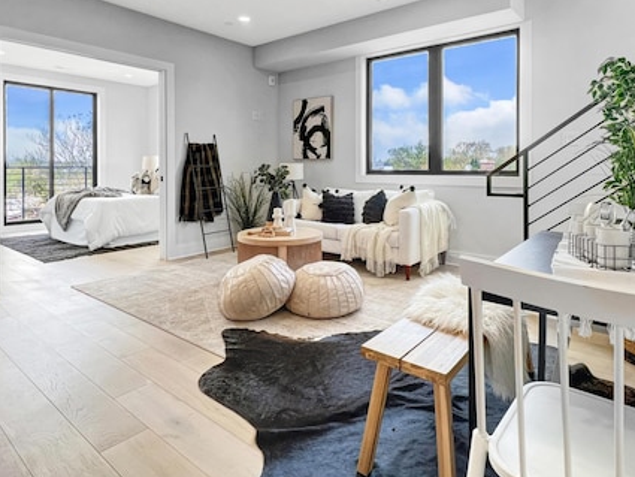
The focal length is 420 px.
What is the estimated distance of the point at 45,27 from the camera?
347cm

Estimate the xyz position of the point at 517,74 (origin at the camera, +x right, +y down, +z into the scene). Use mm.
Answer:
(1921, -1584, 3882)

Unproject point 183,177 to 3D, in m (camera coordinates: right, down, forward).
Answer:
(-1.55, -0.73, 4.83)

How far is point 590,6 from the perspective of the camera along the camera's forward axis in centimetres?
327

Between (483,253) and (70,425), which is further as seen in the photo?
(483,253)

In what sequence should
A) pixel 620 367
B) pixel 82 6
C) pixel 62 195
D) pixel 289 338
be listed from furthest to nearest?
pixel 62 195 → pixel 82 6 → pixel 289 338 → pixel 620 367

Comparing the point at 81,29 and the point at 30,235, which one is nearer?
the point at 81,29

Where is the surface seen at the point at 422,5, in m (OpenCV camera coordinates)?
(1.01, -2.26, 3.84)

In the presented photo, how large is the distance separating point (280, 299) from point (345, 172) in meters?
2.73

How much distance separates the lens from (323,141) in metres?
5.38

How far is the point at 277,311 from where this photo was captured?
305 centimetres

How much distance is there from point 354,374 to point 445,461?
86 centimetres

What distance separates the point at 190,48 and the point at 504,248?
402cm

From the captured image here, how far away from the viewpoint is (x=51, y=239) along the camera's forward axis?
5.95m

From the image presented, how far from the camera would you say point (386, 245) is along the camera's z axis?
12.9ft

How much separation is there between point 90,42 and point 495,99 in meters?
3.94

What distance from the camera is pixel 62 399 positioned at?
1960 mm

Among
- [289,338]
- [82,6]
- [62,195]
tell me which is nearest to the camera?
[289,338]

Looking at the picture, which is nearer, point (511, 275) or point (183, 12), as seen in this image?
point (511, 275)

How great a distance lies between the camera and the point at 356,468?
152 cm

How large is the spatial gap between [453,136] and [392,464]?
3648mm

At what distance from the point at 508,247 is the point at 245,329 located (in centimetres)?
274

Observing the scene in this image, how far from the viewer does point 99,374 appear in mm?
2186
